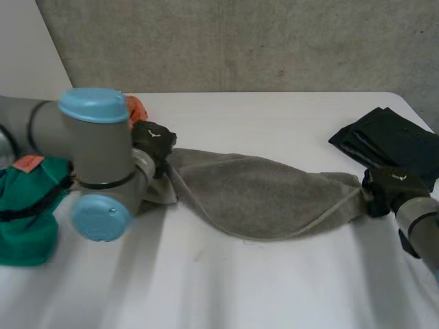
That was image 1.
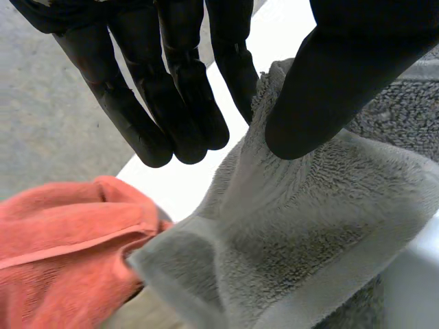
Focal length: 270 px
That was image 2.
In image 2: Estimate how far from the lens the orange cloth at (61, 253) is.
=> 22.6 cm
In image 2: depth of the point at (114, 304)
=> 19.3 cm
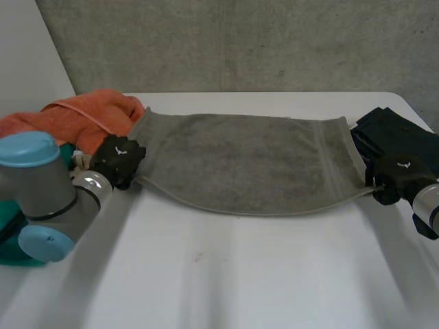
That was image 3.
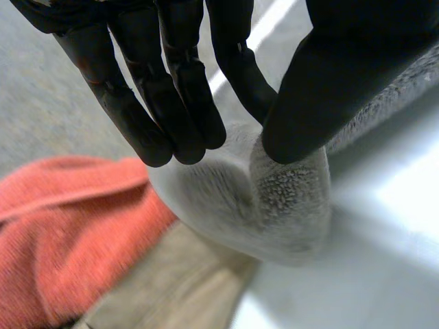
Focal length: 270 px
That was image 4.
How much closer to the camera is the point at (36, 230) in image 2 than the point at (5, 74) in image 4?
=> 23.6 cm
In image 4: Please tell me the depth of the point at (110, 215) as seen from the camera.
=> 21.4 cm
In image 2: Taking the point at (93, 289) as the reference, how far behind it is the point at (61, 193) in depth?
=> 11.9 cm
